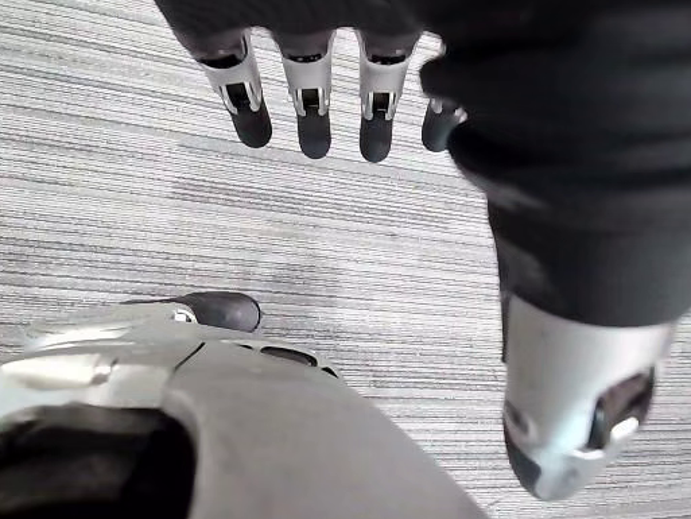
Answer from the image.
How far away does point (135, 228) sit from the point where this was shot? Tell me briefly. Answer: 568 mm or so.
Point (513, 197) is how far from point (539, 260)? Tell me briefly. Answer: My estimate is 12 mm.
How far away from the viewer does point (239, 86) sit? Tell me briefly. Answer: Estimated at 145 mm.
How far from the camera would you say point (383, 352) is? Tell me briefly. Answer: The depth is 609 mm.
